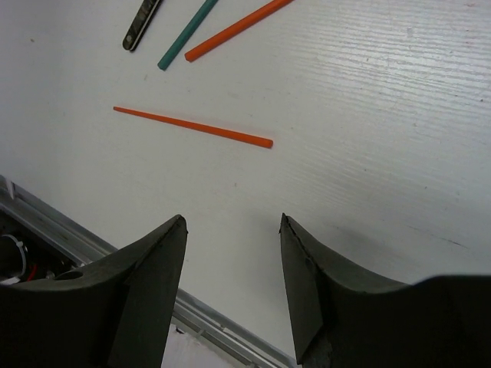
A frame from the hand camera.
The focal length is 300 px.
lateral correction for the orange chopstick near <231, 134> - Left by 0.3 inches
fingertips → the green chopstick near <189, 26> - 7.9 inches
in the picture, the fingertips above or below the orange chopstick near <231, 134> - Below
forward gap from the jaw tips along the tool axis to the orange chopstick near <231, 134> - 4.8 inches
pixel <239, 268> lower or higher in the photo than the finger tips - Lower
